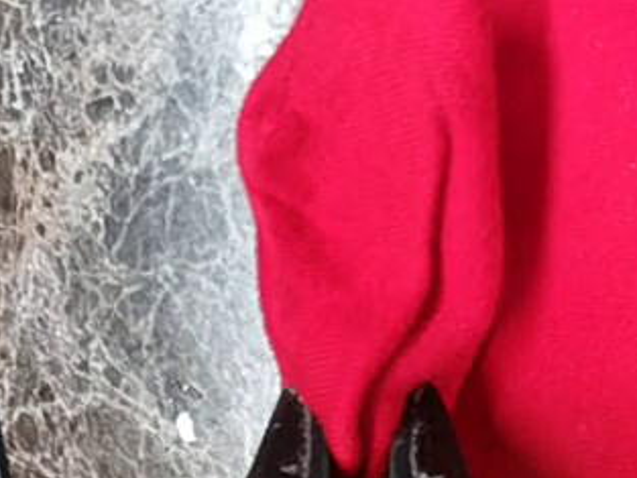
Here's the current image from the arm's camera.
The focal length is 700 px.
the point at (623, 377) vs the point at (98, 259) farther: the point at (98, 259)
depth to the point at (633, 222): 83 mm
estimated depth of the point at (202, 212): 107 mm
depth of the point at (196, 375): 110 mm
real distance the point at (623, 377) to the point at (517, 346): 15 mm
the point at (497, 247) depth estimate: 78 mm
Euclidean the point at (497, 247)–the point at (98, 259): 68 mm
